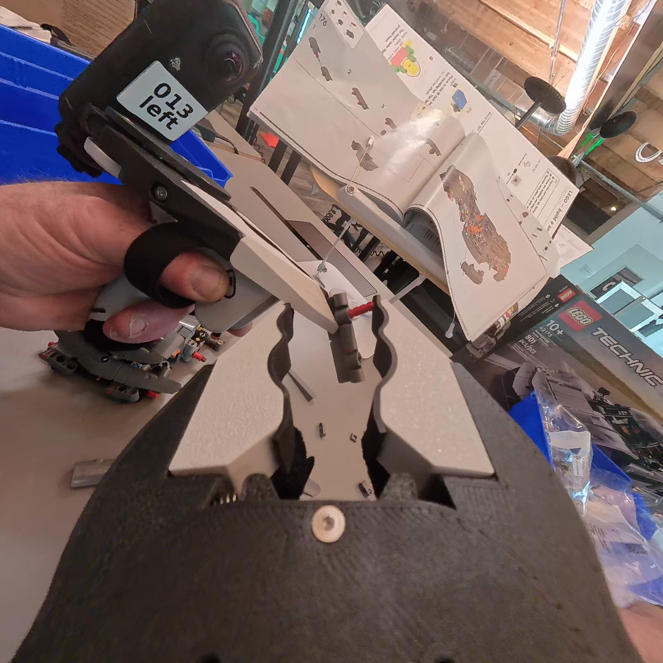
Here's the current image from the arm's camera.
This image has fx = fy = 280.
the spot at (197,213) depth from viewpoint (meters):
0.122
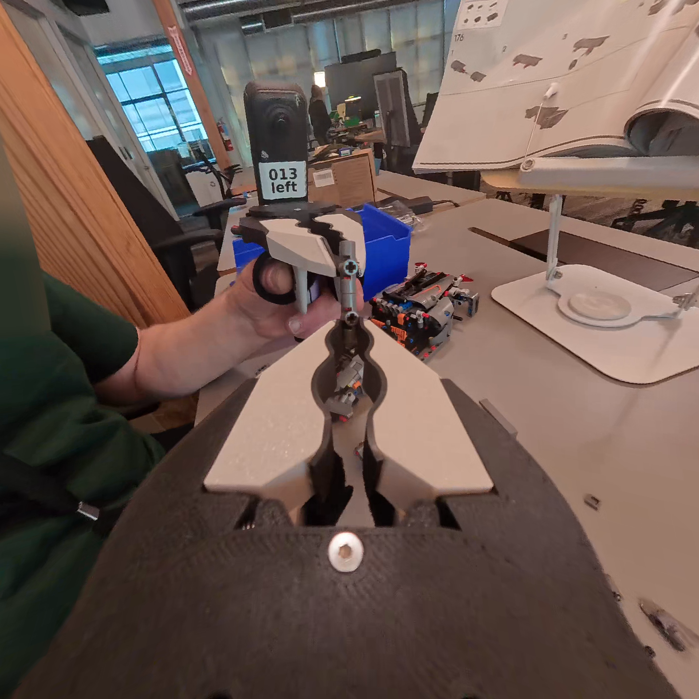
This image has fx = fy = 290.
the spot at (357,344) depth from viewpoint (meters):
0.136
